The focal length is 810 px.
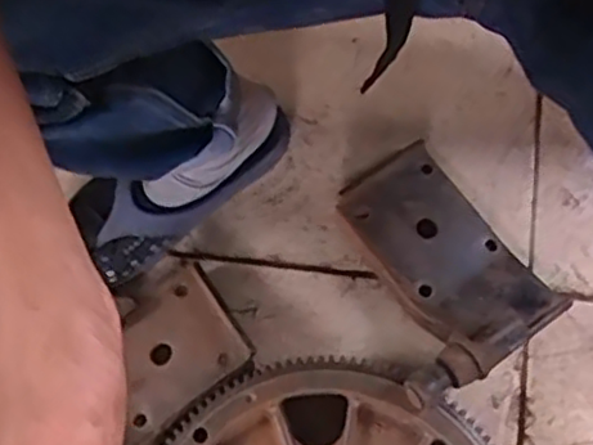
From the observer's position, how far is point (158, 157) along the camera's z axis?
1.900 ft

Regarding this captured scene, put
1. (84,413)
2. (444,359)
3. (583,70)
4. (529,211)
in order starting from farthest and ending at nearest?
(529,211) > (444,359) > (583,70) > (84,413)

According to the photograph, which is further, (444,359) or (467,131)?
(467,131)

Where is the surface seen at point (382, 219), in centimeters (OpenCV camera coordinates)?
(7.8, -0.3, 73.5)

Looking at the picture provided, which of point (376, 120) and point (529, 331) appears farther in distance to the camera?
point (376, 120)

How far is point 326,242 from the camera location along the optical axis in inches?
29.69

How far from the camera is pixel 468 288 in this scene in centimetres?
70.6

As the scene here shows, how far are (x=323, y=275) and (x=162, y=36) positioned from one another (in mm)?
375

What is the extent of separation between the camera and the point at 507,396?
0.705 metres

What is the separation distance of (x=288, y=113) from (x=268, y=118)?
1.66 inches

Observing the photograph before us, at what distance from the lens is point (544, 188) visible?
749mm

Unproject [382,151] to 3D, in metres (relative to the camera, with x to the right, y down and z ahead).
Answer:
(0.082, -0.068, 0.773)

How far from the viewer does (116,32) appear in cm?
38.7

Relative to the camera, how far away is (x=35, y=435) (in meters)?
0.185

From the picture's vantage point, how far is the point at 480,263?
28.13 inches

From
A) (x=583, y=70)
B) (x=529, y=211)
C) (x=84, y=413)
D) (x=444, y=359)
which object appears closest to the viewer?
(x=84, y=413)

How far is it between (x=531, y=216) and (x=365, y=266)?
0.521 ft

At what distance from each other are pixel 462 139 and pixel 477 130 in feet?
0.057

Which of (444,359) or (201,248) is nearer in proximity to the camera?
(444,359)

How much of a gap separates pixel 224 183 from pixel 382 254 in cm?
15.5

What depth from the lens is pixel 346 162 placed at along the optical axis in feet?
2.556

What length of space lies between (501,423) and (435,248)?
0.160 metres

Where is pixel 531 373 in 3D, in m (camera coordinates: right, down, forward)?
(0.205, 0.132, 0.707)
